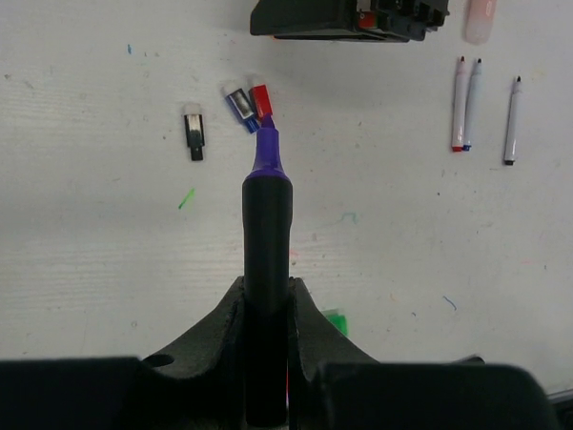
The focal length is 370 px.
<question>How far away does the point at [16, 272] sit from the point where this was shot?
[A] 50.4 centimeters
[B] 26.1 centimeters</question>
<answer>B</answer>
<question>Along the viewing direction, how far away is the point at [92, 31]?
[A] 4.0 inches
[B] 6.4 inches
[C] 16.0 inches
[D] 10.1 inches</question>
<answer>D</answer>
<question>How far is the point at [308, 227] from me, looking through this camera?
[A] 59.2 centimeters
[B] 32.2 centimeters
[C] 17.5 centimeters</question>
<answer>B</answer>
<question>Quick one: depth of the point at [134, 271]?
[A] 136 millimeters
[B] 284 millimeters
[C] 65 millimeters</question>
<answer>B</answer>
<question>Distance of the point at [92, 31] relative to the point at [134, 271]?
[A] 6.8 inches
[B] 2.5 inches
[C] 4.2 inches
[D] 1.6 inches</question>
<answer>A</answer>
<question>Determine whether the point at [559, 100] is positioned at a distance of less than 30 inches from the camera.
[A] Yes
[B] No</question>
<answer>A</answer>
